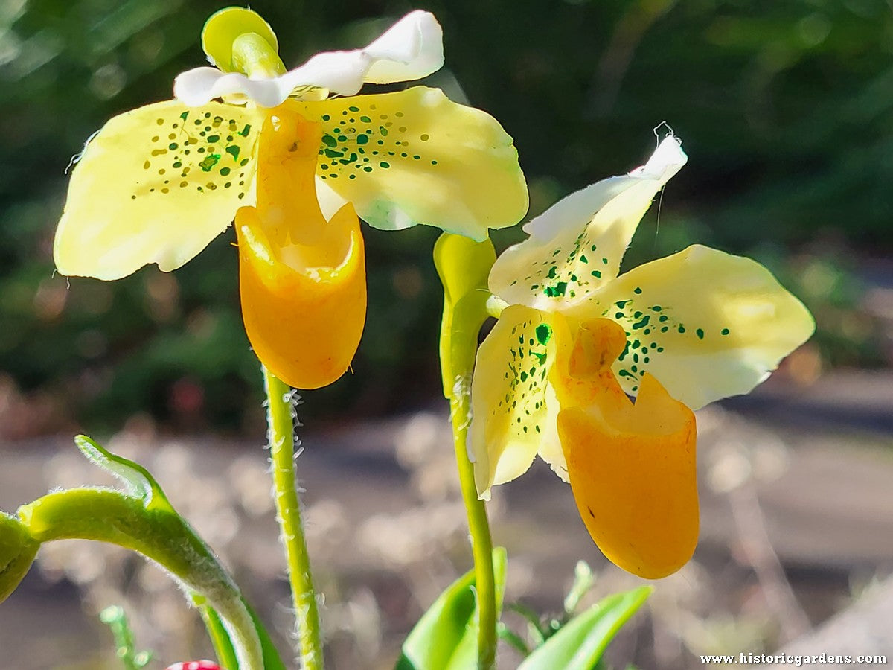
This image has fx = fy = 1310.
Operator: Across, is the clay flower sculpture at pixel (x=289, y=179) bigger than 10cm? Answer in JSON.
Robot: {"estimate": false}
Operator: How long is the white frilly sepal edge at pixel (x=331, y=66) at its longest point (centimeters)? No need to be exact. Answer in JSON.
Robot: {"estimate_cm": 4}
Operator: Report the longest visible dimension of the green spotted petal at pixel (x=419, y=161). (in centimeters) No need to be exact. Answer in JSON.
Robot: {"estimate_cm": 4}
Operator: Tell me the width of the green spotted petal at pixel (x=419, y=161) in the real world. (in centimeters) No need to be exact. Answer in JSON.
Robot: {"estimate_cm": 2}
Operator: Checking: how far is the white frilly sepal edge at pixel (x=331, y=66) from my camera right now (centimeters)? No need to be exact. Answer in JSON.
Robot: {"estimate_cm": 19}
